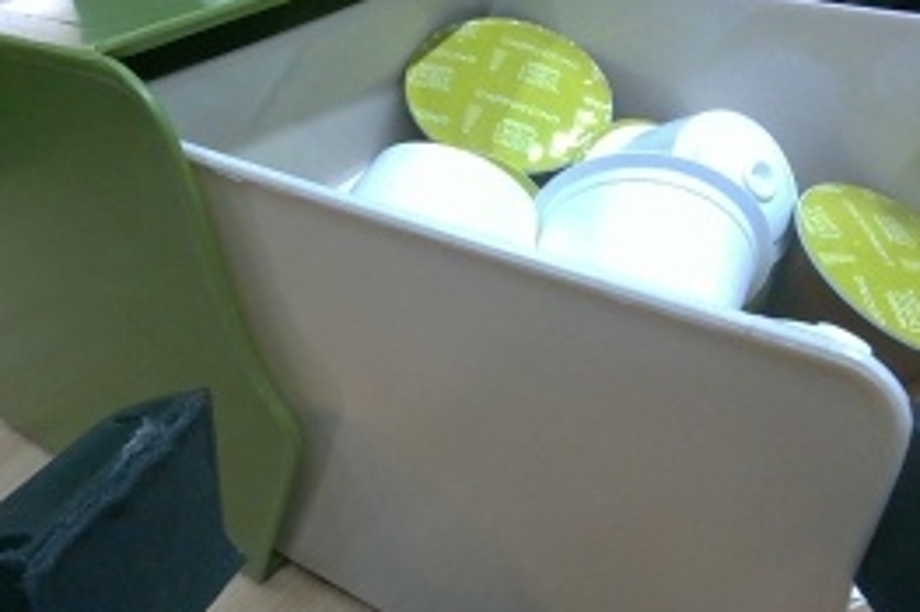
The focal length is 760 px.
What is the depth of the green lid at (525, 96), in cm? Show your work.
Physical size ~ 5.2 cm
Endpoints: (414, 58), (606, 124)
Apparent size = sqrt((606 - 414)**2 + (124 - 58)**2) = 203 px
Distance from the camera = focal length * physical size / apparent size = 760 * 5.2 / 203 = 19.5 cm
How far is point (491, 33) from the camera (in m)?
0.201
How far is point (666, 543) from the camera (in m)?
0.098
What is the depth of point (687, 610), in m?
0.105
